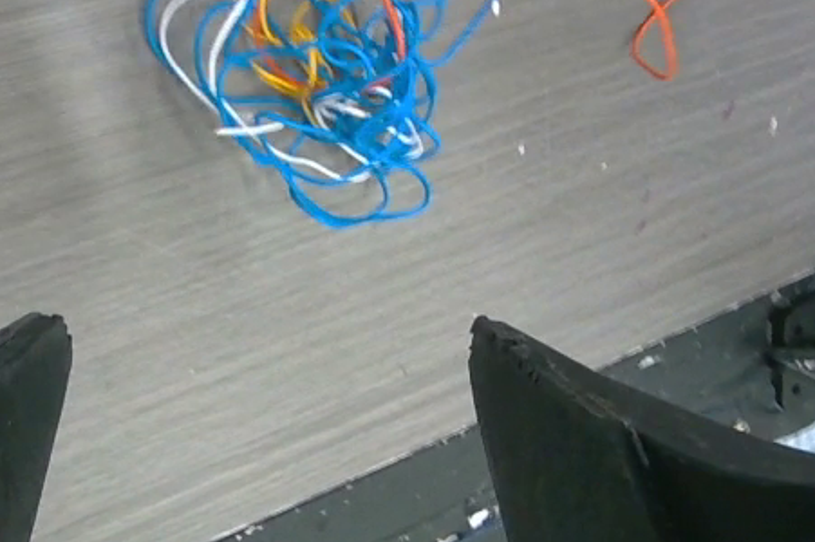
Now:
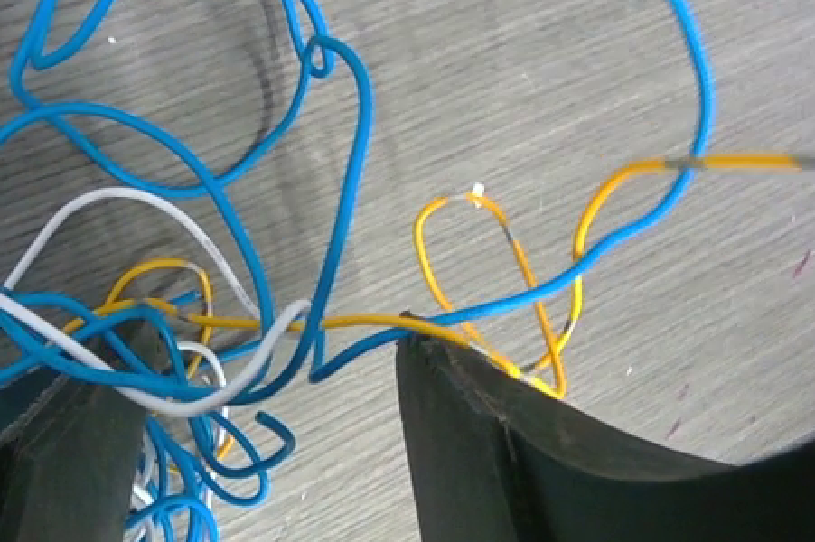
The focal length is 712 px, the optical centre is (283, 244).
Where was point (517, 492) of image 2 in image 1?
on the gripper
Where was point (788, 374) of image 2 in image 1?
[729, 204]
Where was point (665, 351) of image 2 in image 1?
[629, 157]
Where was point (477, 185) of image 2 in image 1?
[495, 1]
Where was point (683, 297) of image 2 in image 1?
[639, 116]
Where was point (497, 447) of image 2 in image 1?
on the gripper
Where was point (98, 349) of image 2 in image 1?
on the gripper
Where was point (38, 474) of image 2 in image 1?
on the gripper
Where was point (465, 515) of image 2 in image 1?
on the gripper
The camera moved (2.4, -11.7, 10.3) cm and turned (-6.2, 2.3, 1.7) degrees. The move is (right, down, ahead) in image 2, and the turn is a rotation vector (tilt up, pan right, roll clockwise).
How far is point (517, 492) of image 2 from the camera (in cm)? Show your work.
Same point in image 1: it moves with the camera, so can't triangulate
Depth by eye ≈ 7.5 cm
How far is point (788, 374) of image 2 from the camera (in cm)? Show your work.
Same point in image 1: (729, 204)
Lens distortion: small
Corrected for the turn = (729, 204) rotated by (6.2, -2.3, -1.7) degrees = (693, 115)
Disparity in y = 115 - 374 = -259 px
Pixels from centre = 115 - 244 = -129 px
Depth = (focal length · move down - pixels from centre · move ahead) / disparity = (712 · (-11.7) - (-129) · 10.3) / (-259) = (-8330.4 - (-1328.7)) / (-259) = -7001.7 / (-259) = 27.0 cm
